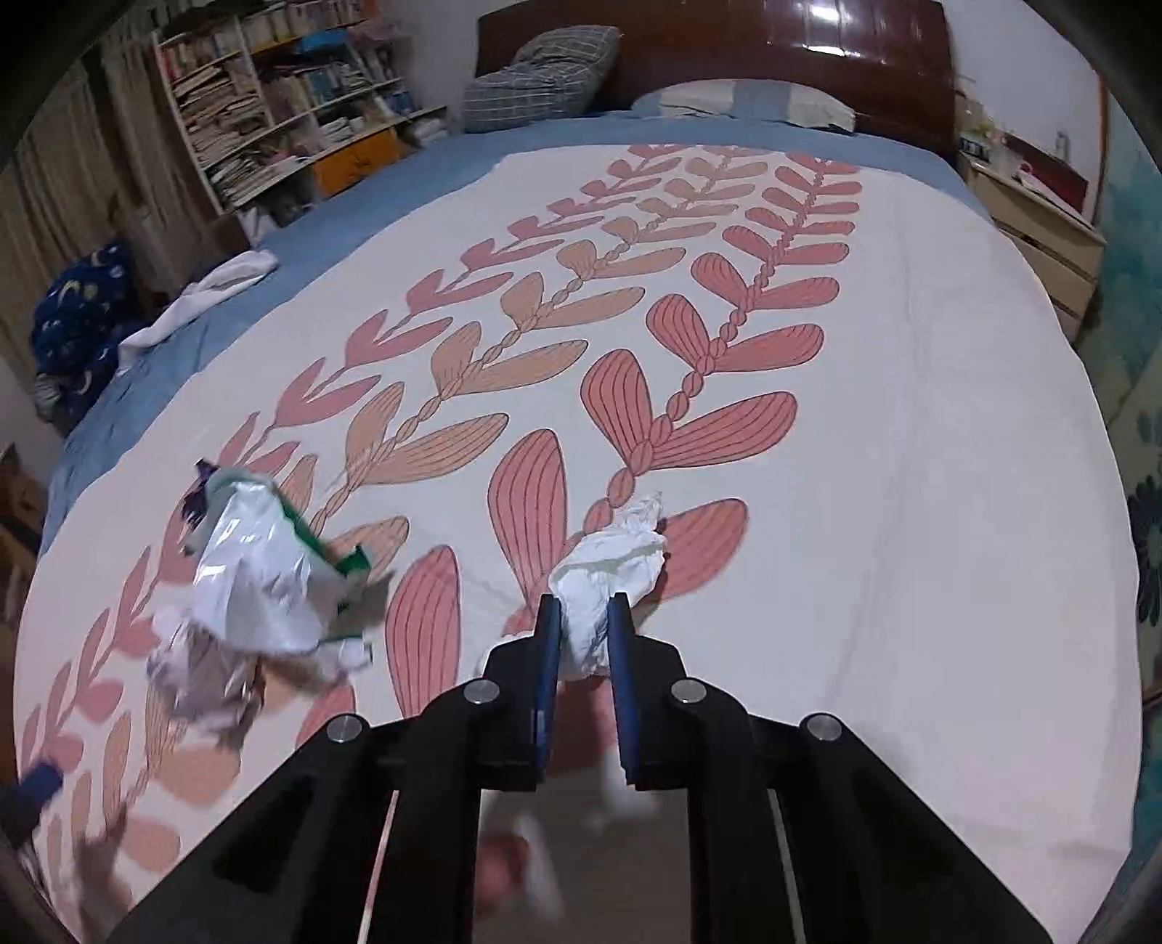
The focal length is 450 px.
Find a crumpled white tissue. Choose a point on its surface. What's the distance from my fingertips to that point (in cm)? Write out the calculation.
Where the fingertips would meet: pixel (587, 621), depth ≈ 12.9 cm
Crumpled white tissue: pixel (610, 573), depth ≈ 12.5 cm
Forward = object depth - fingertip depth = 12.5 - 12.9 = -0.4 cm
Right of the fingertips ≈ 0.7 cm
Down from the fingertips ≈ -1.5 cm
Straight-line distance = √(forward² + right² + down²) = √((-0.4)² + 0.7² + (-1.5)²) = 1.7 cm
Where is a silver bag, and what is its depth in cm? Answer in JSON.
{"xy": [254, 573], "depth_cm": 10.4}
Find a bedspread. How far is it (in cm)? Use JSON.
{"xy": [907, 435], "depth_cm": 13.8}
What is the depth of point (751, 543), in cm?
12.6
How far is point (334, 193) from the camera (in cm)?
123.2
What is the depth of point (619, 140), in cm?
56.9
